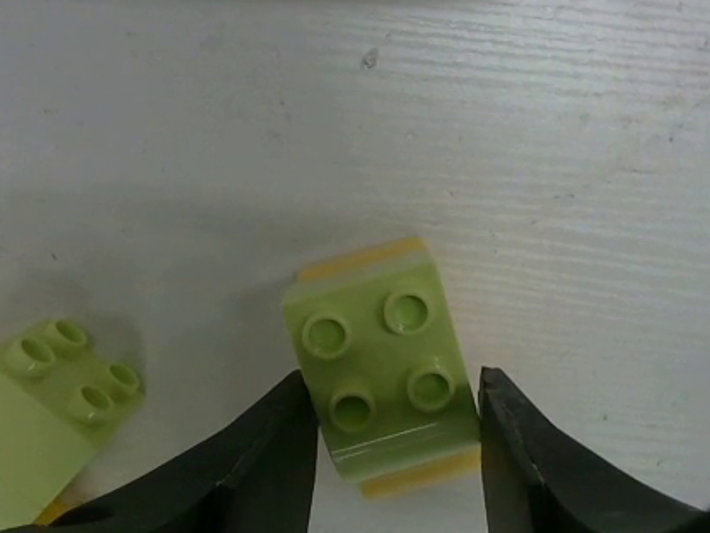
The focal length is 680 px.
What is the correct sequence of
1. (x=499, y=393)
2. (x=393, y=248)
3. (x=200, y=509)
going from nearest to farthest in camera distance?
1. (x=200, y=509)
2. (x=499, y=393)
3. (x=393, y=248)

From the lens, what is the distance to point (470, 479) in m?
0.178

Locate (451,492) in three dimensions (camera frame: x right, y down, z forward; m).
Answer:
(0.026, 0.061, 0.179)

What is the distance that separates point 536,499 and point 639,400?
11.3cm

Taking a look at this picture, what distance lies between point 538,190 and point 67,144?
11.3 cm

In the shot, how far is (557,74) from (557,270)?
0.048 metres

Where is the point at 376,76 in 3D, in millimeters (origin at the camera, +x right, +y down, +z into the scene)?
(5, -45, 162)

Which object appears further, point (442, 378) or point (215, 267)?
point (215, 267)

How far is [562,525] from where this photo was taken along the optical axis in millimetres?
64

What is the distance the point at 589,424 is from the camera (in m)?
0.174

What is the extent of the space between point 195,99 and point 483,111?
0.068 m

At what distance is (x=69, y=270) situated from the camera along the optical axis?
6.76 inches

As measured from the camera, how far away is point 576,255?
167 mm

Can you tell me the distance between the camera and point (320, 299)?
0.438ft

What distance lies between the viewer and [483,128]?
0.534 feet

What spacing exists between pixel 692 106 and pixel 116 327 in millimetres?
153

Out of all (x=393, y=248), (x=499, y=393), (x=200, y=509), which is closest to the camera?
(x=200, y=509)

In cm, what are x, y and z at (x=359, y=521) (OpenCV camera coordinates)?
(0.1, 6.9, 18.1)

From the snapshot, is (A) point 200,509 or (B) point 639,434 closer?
(A) point 200,509

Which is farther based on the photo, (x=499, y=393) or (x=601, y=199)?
(x=601, y=199)

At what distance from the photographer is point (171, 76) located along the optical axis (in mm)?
163

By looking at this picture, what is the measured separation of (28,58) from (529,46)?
11.6 cm

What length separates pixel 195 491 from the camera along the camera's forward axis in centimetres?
8.4
